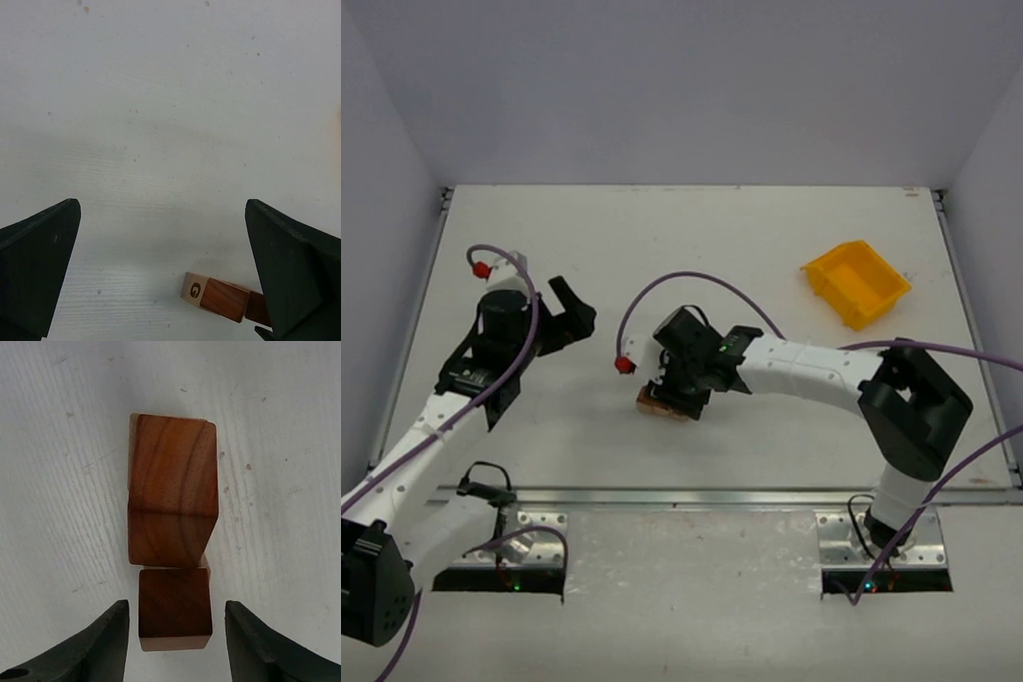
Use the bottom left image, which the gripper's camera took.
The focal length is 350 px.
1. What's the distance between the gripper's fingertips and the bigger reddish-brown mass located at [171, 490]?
Approximately 5.0 centimetres.
